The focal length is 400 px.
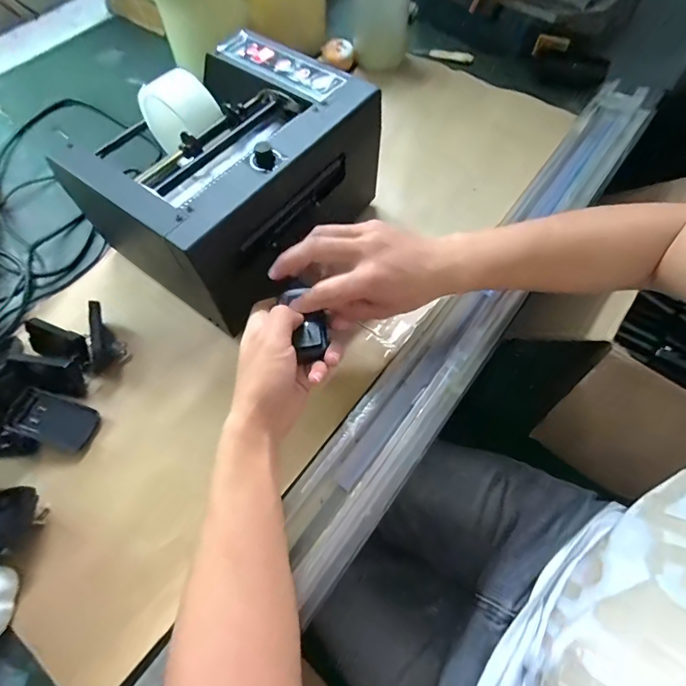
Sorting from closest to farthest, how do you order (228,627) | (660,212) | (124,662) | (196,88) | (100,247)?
1. (228,627)
2. (124,662)
3. (660,212)
4. (196,88)
5. (100,247)

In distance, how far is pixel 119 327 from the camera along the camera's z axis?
17.59 inches

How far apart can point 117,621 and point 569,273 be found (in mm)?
480

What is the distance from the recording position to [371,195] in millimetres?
502

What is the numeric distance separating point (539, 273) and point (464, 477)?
0.930 ft

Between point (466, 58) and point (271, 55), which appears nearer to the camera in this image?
point (271, 55)

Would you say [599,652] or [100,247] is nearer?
[599,652]

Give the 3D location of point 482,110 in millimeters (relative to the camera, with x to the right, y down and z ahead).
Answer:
(206, -344, 595)

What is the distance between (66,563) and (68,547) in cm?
1.2

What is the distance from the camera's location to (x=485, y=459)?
52.6cm

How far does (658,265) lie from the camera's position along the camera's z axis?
1.141 ft

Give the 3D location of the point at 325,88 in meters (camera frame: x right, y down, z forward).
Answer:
(-0.017, -0.252, 0.398)

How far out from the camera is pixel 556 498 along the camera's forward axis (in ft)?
1.507

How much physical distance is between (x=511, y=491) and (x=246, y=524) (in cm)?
34.9

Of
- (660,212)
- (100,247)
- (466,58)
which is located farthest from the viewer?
(466,58)

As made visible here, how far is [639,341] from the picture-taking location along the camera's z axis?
57.6cm

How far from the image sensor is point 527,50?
0.648 meters

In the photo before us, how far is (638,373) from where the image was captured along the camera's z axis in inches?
18.87

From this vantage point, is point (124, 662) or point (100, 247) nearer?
point (124, 662)

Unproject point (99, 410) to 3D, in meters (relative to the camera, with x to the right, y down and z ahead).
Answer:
(-0.245, 0.068, 0.406)

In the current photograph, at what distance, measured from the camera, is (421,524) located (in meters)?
0.511

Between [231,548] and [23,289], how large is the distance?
1.348ft

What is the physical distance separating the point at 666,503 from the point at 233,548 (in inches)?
12.68
